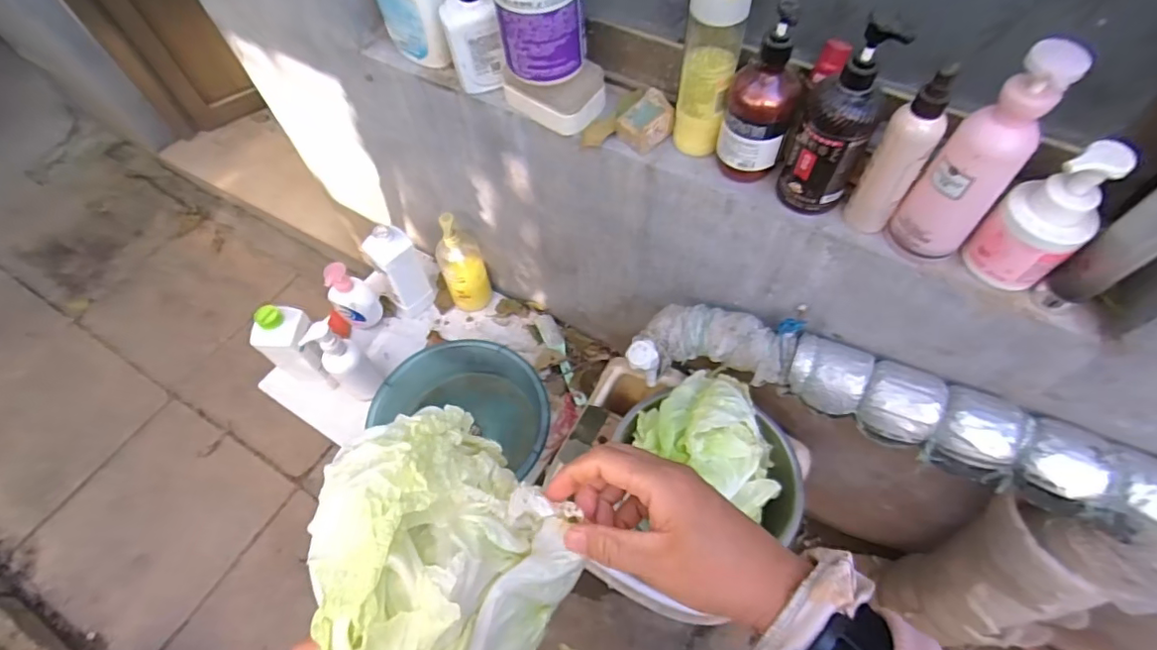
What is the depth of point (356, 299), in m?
1.089
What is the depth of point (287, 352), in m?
0.983
